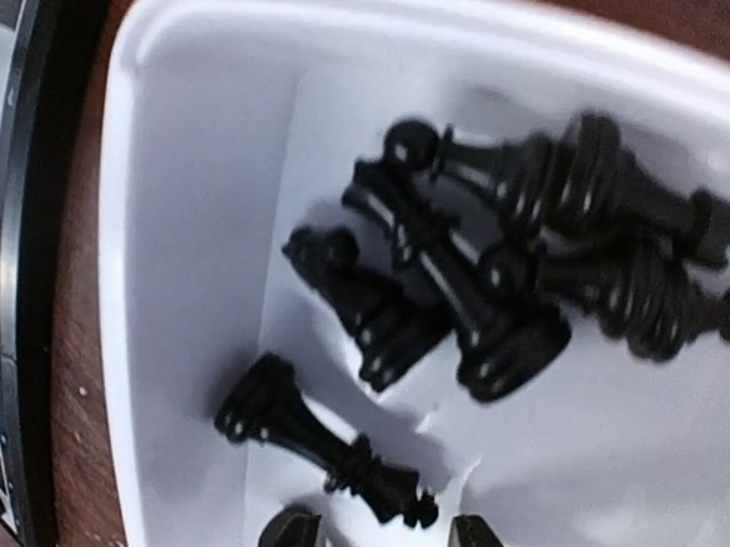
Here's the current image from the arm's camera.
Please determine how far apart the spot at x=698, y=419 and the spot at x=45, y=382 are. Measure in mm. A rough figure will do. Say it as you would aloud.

one hundred eighty-four millimetres

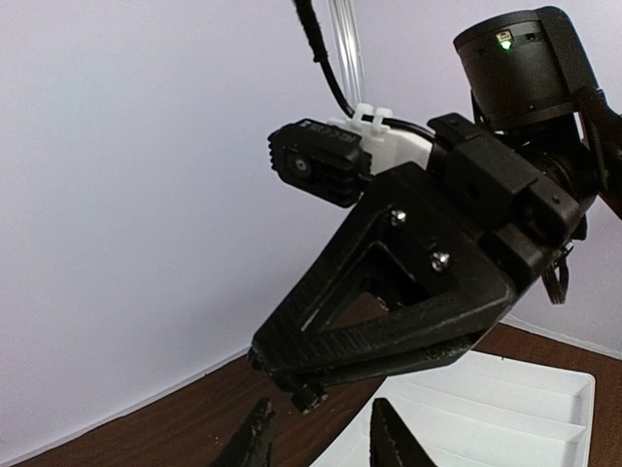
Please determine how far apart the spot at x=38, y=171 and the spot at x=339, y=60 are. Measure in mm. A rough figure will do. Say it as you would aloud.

six hundred eleven millimetres

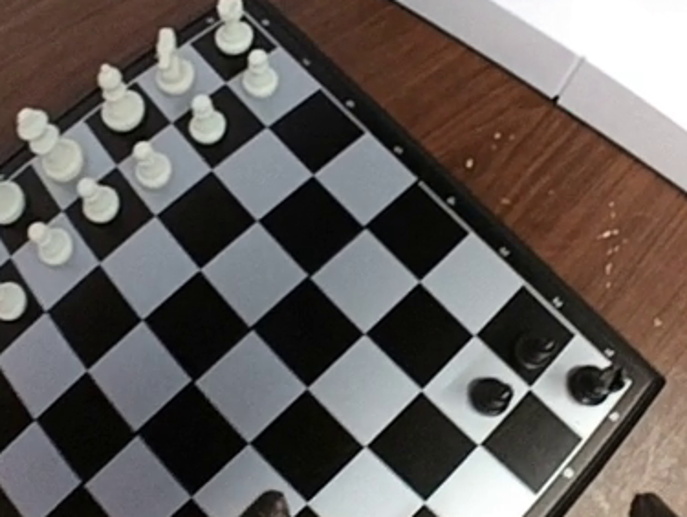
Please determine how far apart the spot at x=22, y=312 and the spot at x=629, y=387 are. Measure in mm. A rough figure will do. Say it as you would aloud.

two hundred sixty millimetres

